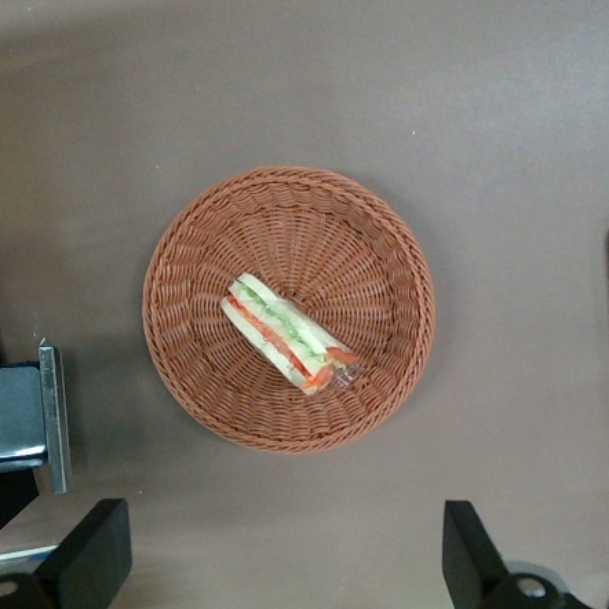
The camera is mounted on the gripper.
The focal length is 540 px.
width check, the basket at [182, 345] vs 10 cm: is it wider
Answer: Yep
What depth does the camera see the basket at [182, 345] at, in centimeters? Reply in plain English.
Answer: The range from the camera to the basket at [182, 345] is 57.0 cm.
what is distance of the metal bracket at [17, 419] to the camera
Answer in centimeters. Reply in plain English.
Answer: Looking through the camera, the metal bracket at [17, 419] is about 55.3 cm away.
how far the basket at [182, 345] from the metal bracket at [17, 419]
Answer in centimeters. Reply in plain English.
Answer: Measured point to point, the basket at [182, 345] and the metal bracket at [17, 419] are 18.6 cm apart.
